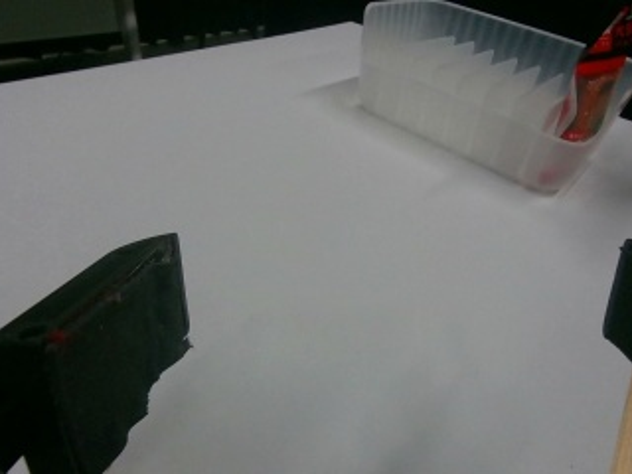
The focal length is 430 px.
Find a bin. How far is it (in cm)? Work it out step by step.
Location: (471, 89)
Endpoints: (360, 75), (615, 117)
Size in pixels = √((615 − 360)² + (117 − 75)²) = 258 px
Actual size ≈ 22.2 cm
Depth = focal length × actual size / size in pixels = 430 × 22.2 / 258 = 37.0 cm
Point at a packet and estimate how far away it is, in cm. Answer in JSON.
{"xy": [601, 79], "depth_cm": 32.2}
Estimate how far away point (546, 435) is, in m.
0.19
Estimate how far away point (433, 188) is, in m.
0.34
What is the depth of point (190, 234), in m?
0.26
